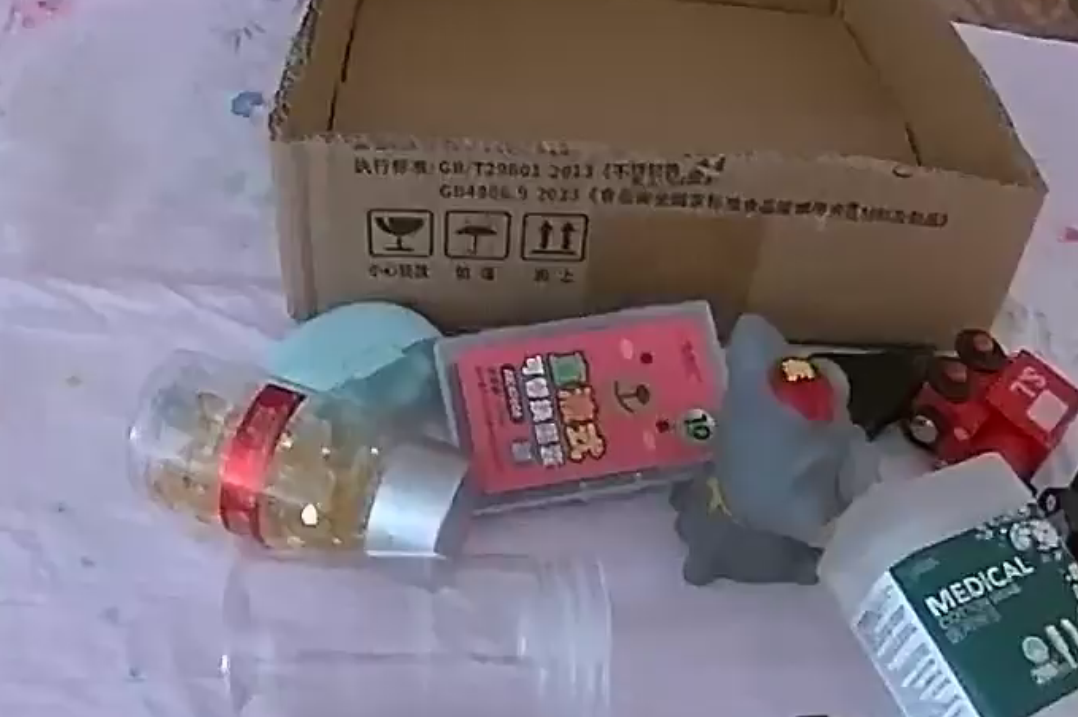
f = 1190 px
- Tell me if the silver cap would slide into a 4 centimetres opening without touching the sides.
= Yes
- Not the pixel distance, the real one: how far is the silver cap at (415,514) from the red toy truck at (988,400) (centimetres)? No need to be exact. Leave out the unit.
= 19
